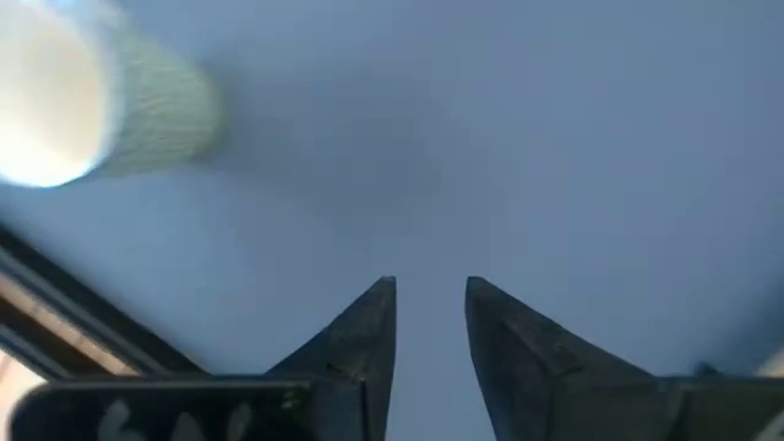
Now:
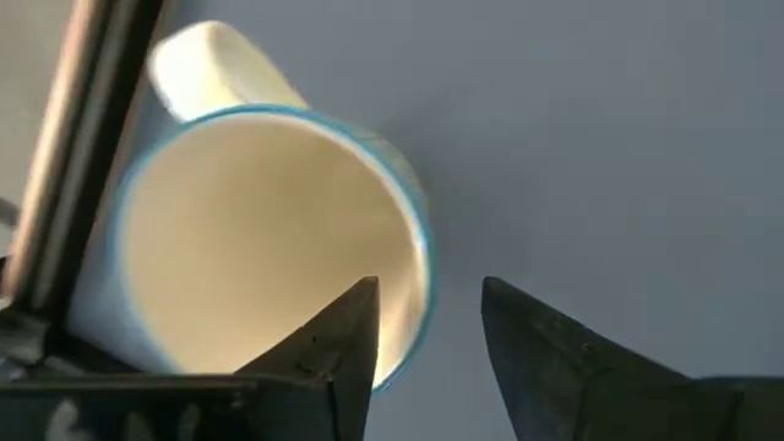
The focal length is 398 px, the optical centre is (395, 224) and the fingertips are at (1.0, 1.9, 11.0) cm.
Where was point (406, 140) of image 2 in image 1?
[221, 74]
